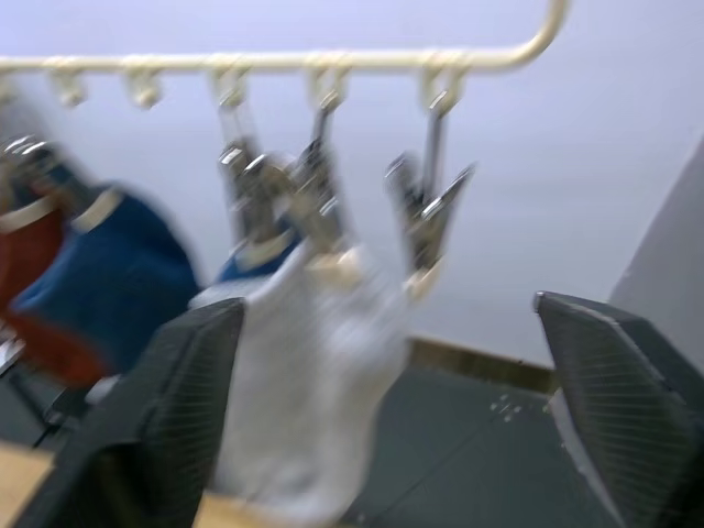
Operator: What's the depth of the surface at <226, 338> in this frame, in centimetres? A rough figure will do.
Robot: 9 centimetres
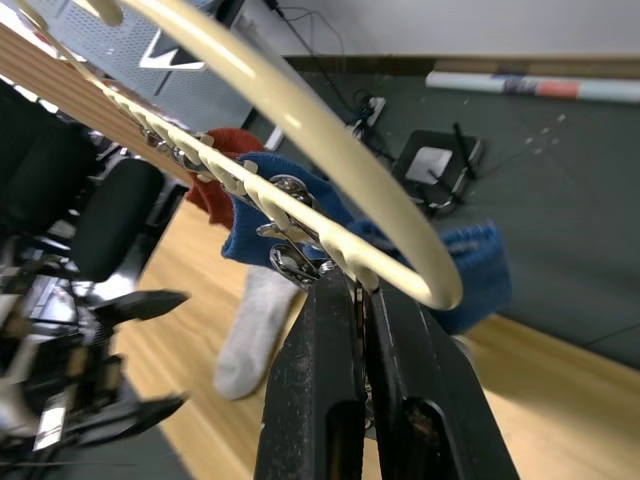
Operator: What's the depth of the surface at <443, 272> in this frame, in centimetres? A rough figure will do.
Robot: 6 centimetres
